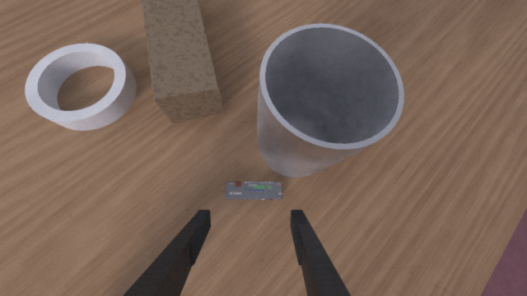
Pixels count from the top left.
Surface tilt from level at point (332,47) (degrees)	89 deg
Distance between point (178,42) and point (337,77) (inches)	6.4 inches
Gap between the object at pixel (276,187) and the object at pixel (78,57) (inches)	5.8 inches
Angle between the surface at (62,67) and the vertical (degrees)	0 deg
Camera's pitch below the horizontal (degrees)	71 deg
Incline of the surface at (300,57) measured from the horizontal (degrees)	89 deg
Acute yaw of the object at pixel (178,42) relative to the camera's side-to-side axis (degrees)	75 deg
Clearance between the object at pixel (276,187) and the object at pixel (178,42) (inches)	3.3 inches
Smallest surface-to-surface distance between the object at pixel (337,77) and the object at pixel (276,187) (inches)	0.4 inches
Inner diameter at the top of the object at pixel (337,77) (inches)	3.5 inches
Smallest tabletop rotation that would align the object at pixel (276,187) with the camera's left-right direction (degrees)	0 deg
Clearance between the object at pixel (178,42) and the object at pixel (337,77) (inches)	1.8 inches
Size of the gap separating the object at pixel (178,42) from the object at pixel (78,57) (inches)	1.4 inches
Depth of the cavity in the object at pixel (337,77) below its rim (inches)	4.6 inches
